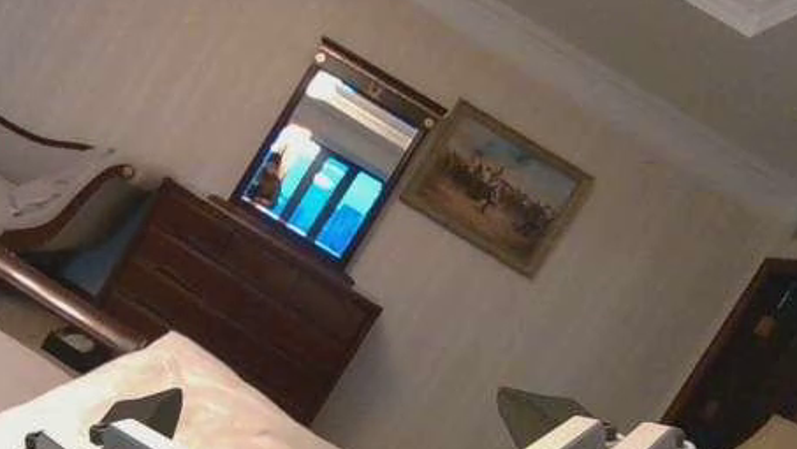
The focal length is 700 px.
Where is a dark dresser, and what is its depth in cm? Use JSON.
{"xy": [201, 273], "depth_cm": 312.5}
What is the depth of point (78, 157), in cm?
359.0
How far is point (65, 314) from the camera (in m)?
1.686
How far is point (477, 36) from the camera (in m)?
3.543
